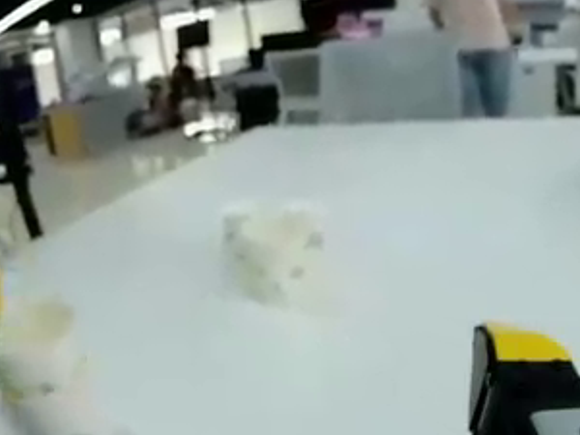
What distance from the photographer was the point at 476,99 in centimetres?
238.1

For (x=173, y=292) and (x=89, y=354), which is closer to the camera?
(x=89, y=354)

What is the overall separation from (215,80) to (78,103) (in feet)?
6.235

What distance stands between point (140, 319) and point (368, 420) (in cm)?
27.5

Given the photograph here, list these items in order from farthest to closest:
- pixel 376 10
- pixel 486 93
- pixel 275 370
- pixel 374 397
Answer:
pixel 376 10, pixel 486 93, pixel 275 370, pixel 374 397

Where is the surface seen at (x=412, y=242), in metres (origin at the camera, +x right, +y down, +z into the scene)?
(0.161, 0.036, 0.524)

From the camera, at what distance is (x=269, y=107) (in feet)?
14.495

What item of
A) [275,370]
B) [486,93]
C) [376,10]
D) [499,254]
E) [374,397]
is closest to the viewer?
[374,397]

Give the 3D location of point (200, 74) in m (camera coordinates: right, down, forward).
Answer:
(-1.224, -1.968, 5.335)

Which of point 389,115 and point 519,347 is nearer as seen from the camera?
point 519,347

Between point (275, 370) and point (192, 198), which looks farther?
point (192, 198)

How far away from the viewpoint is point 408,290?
430mm

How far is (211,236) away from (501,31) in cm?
238.2

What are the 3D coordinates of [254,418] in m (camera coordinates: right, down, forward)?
(-0.023, 0.162, 0.301)

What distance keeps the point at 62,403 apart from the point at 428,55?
3.897 feet

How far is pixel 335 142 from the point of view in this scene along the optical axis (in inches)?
41.19

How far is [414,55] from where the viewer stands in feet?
3.642

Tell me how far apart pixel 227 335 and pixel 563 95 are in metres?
2.778

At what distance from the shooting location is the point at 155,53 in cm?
528.5

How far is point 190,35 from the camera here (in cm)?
465.0

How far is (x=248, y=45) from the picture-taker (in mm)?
5451

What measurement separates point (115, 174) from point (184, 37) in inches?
78.78

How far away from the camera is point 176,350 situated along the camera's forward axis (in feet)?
1.261
